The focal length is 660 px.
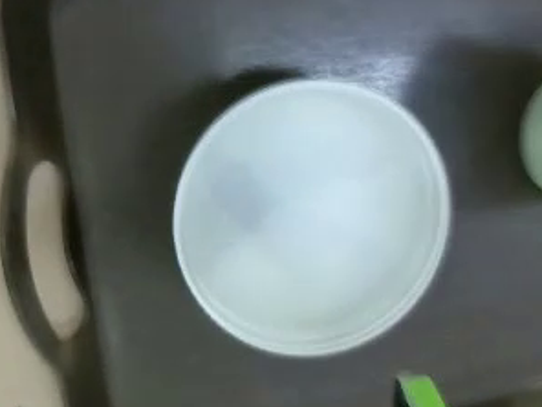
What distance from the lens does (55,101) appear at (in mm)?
282

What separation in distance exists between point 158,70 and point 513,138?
196 mm

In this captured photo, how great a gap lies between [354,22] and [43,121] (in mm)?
153

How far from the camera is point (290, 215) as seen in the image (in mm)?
313

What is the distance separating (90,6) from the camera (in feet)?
0.898

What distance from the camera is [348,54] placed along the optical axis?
1.022 ft

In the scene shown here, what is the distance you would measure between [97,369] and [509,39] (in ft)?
0.900

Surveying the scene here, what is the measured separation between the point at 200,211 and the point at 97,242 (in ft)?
0.167

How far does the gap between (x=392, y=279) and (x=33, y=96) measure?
0.190 meters

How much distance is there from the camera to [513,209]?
1.194 feet

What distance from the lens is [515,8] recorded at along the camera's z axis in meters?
0.331

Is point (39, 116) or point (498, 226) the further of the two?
point (498, 226)

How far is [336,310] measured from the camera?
1.060ft

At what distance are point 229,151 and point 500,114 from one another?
0.500ft

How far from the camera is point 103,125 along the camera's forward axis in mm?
290

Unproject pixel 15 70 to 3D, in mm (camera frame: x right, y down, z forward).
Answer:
(-112, -58, 273)

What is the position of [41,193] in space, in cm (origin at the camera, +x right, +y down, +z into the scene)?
(-10.5, -0.4, 29.1)

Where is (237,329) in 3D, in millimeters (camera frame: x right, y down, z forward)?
(-15, 59, 311)

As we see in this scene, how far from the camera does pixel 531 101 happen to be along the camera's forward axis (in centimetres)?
34.4

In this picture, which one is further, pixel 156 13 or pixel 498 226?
pixel 498 226
